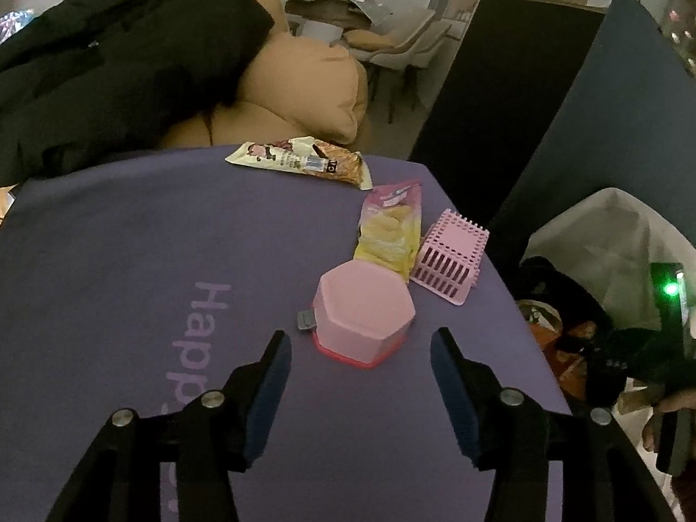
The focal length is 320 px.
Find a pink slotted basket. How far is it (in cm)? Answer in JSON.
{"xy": [448, 257], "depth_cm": 24.6}
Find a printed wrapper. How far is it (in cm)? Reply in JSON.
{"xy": [300, 160], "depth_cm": 31.6}
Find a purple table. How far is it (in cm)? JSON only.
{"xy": [103, 267], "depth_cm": 19.2}
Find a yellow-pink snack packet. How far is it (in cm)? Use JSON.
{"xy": [392, 231], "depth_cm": 27.2}
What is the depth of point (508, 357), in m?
0.231
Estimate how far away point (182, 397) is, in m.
0.152
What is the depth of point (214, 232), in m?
0.249
